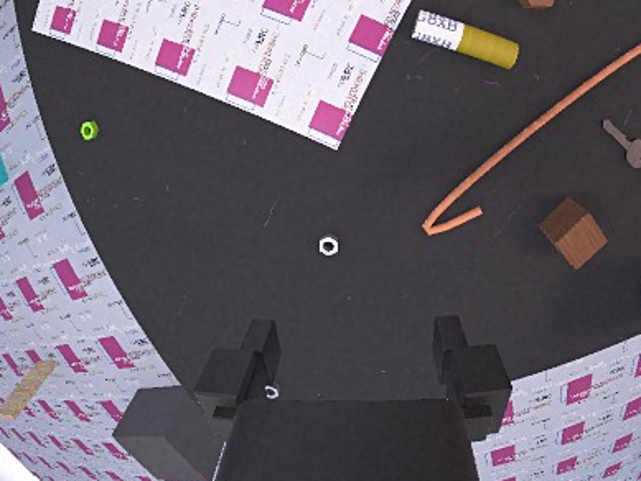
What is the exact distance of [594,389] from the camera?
3.974 feet

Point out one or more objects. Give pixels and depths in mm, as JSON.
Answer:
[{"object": "key", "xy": [631, 147], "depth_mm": 205}, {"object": "nut", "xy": [328, 249], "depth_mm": 272}, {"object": "block", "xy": [574, 233], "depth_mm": 212}, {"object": "battery", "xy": [465, 38], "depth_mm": 185}]

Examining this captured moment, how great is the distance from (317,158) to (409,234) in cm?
8.5

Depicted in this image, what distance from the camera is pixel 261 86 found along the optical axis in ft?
0.759

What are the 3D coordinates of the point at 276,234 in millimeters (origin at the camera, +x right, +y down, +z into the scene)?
(-33, -4, 277)

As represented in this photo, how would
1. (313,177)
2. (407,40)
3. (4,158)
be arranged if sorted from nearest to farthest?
1. (407,40)
2. (313,177)
3. (4,158)

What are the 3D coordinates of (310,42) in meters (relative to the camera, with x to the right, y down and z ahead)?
(-0.009, -0.125, 0.215)

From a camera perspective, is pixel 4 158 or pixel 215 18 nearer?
pixel 215 18

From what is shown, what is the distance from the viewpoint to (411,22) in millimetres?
201

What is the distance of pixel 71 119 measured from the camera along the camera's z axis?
25.7cm

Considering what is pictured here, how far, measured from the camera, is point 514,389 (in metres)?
1.233

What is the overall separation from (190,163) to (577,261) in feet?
0.947

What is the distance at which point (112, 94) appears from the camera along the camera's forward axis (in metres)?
0.245

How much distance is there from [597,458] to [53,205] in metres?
2.886

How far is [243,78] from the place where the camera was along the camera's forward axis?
0.756ft

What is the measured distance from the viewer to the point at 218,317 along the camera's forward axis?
31.8 centimetres

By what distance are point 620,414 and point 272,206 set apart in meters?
2.009

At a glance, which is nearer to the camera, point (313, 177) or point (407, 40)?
point (407, 40)
